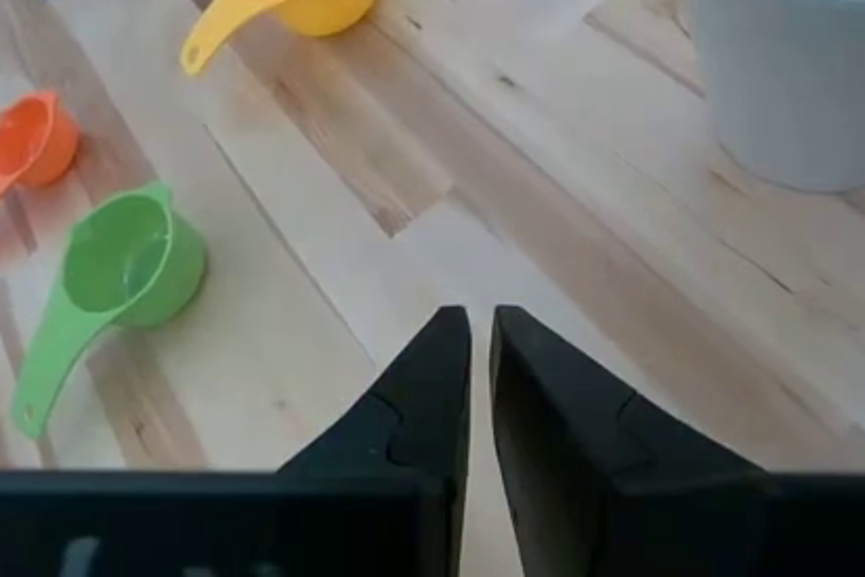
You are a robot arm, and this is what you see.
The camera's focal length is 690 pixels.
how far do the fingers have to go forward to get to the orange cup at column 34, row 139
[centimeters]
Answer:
Approx. 34.3 centimeters
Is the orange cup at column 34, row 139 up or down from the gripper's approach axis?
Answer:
Down
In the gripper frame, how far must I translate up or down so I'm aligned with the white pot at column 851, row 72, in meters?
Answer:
Up 0.026 meters
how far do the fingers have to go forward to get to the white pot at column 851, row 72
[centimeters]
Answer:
Approx. 10.8 centimeters
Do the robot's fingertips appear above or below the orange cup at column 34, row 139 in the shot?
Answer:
Below
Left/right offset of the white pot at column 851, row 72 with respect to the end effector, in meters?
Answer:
Right 0.118 meters
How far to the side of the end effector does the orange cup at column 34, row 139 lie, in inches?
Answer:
Left 10.4 inches
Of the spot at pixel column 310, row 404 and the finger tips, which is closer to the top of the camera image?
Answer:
The finger tips
